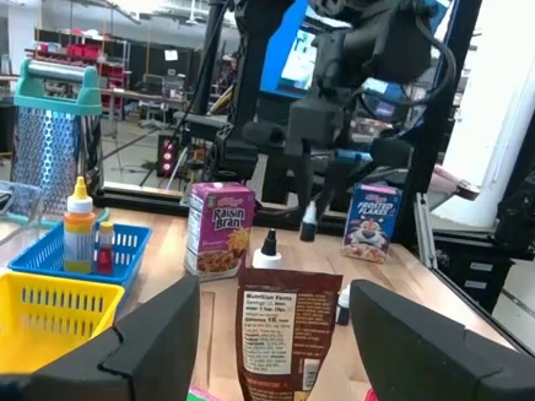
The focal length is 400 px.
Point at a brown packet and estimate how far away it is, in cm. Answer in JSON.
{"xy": [287, 299], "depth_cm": 28.9}
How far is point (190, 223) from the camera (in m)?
0.550
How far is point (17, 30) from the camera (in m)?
3.391
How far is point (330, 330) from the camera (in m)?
0.295
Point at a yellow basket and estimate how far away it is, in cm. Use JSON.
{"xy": [36, 314], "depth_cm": 36.2}
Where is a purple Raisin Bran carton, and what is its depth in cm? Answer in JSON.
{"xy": [221, 200], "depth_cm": 53.1}
